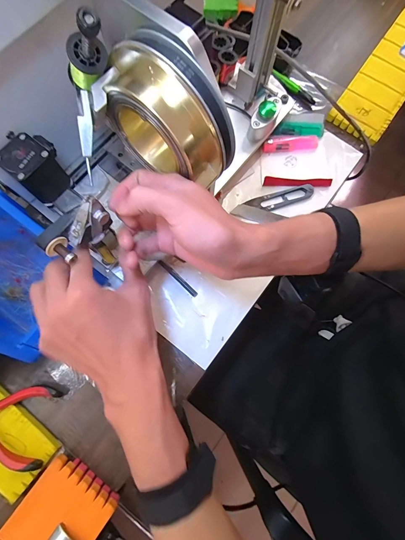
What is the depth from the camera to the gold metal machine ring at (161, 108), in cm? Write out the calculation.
Opposite edges: (116, 44), (216, 179)
True span across the view ≈ 13.4 cm
Span in the image = √((216 - 116)² + (179 - 44)²) = 168 px
Focal length ≈ 280 px
Distance from the camera = focal length × true span / span in the image = 280 × 13.4 / 168 = 22.3 cm
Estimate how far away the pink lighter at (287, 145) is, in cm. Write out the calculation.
Opposite edges: (263, 146), (318, 142)
True span across the view ≈ 8.1 cm
Span in the image = √((318 - 263)² + (146 - 142)²) = 55 px
Distance from the camera = focal length × true span / span in the image = 280 × 8.1 / 55 = 41.2 cm
